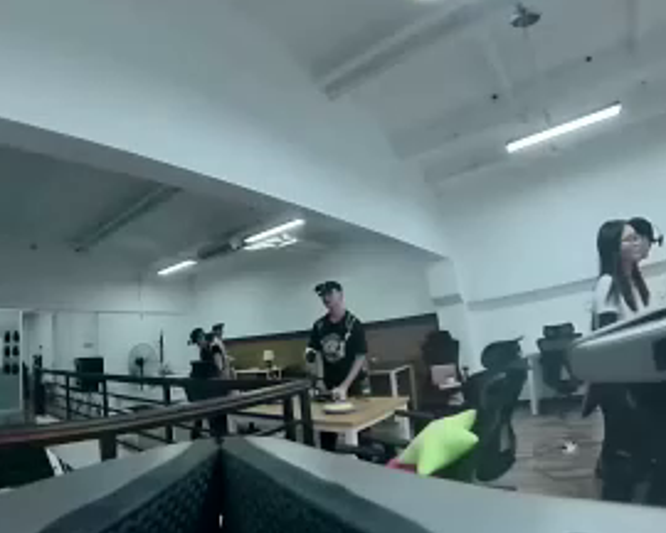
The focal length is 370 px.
i need the depth for the surface at 442,6
Answer in centimeters. Reply in plain English.
=> Its depth is about 260 cm.
Would you say the surface at 85,23 or the surface at 445,386 is farther from the camera? Reply in plain English.
=> The surface at 445,386 is deeper.
how far is the surface at 245,122 from the surface at 85,23 in real life
Answer in centimeters. Reply in plain English.
=> ~110 cm
Please report the distance between the lens and the surface at 492,381. Answer in centimeters. Reply in plain English.
=> 153 cm, roughly.
does the camera sit more than 300 cm from the surface at 499,213
True or false?
=> true
how far away is the surface at 218,53 from the camera in this shot
Answer in centimeters. Reply in plain English.
=> Roughly 212 cm from the viewpoint.
Does the surface at 245,122 fall at a range of less than 97 cm from the camera? True or false?
=> false
